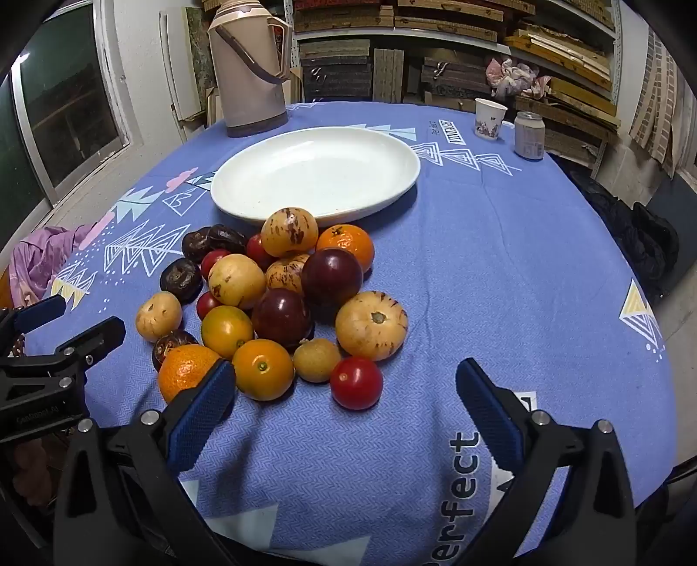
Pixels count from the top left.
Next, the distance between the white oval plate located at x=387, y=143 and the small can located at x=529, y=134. approx 29.8 centimetres
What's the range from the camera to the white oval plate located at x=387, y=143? 33.8 centimetres, roughly.
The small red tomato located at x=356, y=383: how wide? It's about 3.0 centimetres across.
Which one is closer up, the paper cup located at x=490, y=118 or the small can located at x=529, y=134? Closer: the small can
